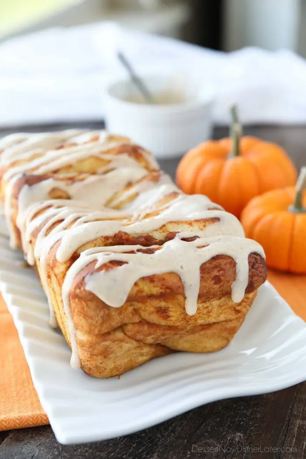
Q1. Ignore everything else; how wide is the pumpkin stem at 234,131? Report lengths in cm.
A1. 0.8 cm.

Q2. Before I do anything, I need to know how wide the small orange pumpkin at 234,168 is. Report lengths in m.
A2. 0.085 m.

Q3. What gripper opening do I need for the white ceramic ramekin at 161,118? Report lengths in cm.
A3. 8.7 cm.

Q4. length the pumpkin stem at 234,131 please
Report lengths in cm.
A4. 3.9 cm.

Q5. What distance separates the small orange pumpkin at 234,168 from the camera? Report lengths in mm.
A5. 612 mm.

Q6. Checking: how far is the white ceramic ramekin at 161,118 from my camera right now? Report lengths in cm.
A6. 67.7 cm.

